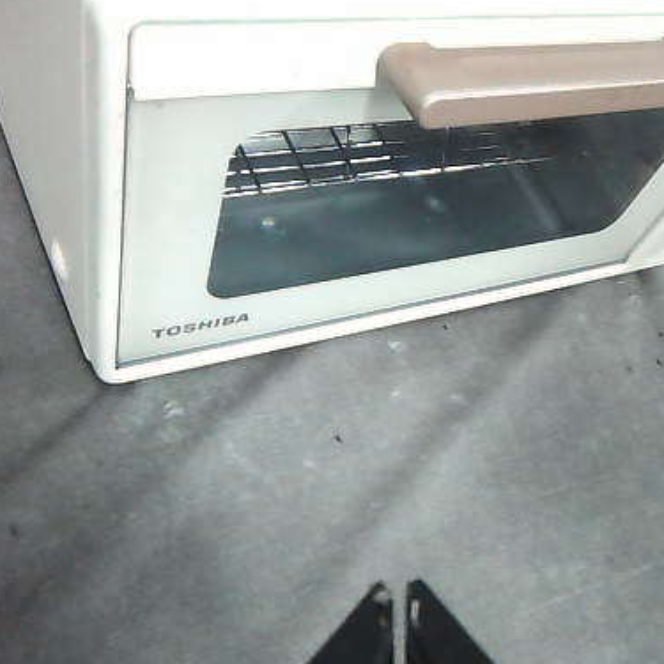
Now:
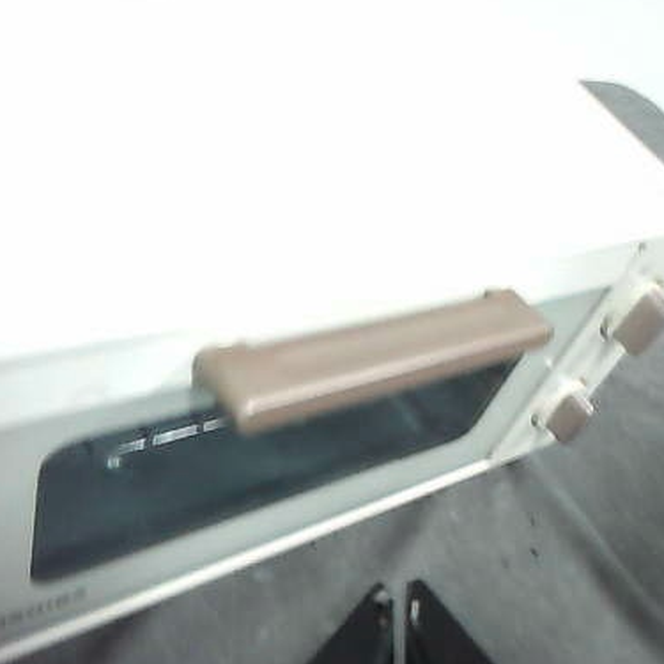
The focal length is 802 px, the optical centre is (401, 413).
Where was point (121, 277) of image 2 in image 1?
out of view
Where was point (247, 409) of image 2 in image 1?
[428, 103]
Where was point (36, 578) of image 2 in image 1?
[211, 289]
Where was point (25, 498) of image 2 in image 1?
[215, 188]
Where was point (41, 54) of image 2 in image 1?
out of view
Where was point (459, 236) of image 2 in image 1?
out of view
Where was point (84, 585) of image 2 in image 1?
[249, 309]
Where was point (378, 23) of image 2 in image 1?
out of view
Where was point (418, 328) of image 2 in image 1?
[596, 55]
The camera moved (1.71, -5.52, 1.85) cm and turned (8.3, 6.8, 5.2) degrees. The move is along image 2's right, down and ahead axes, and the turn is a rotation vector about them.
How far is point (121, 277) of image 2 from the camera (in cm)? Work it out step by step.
In image 1: out of view, so can't triangulate
Depth by eye ~ 22.7 cm
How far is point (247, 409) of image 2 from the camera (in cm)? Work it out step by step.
In image 1: (428, 103)
Lens distortion: small
With the camera's turn undone = (428, 103) rotated by (-8.3, -6.8, -5.2) degrees = (311, 232)
Shift in y = 232 - 409 = -177 px
Pixels from centre = 232 - 413 = -181 px
Depth = (focal length * move down - pixels from centre * move ahead) / shift = (802 * (-5.52) - (-181) * 1.85) / (-177) = (-4427.04 - (-334.85)) / (-177) = -4092.19 / (-177) = 23.1 cm
